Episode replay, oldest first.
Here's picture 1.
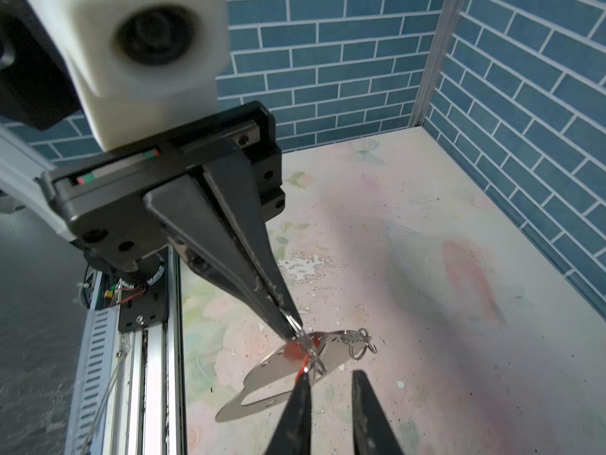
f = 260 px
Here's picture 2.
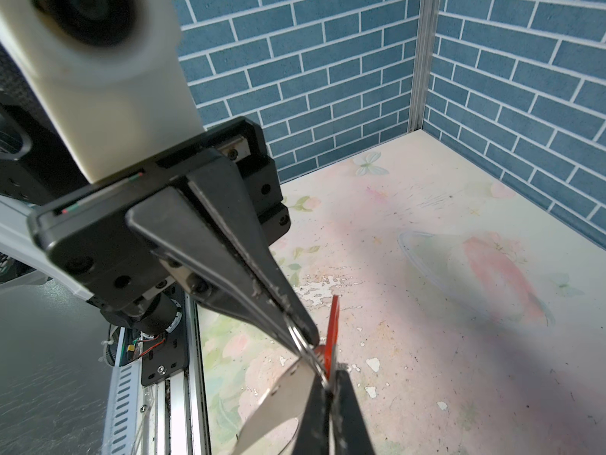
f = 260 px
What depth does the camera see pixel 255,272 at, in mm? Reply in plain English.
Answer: Pixel 255,272 appears at a camera distance of 91 mm.
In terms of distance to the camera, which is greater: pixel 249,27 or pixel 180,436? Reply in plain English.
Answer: Between pixel 180,436 and pixel 249,27, the one that lies farther from the camera is pixel 249,27.
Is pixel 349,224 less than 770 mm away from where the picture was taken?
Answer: yes
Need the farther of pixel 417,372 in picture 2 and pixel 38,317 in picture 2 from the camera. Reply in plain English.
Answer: For pixel 417,372 in picture 2 versus pixel 38,317 in picture 2, the deeper object is pixel 38,317 in picture 2.
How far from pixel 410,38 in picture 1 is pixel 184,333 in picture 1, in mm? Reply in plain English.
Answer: The vector from pixel 184,333 in picture 1 to pixel 410,38 in picture 1 has a length of 793 mm.
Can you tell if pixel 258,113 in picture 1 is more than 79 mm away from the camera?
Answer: yes
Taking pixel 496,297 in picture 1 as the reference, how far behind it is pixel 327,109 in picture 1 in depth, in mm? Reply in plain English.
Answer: Along the depth axis, pixel 327,109 in picture 1 lies beyond pixel 496,297 in picture 1 by 275 mm.
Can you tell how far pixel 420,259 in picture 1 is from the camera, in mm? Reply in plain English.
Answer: The distance between the lens and pixel 420,259 in picture 1 is 494 mm.
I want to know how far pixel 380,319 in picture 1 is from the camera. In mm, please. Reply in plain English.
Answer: The camera sees pixel 380,319 in picture 1 at a depth of 426 mm.
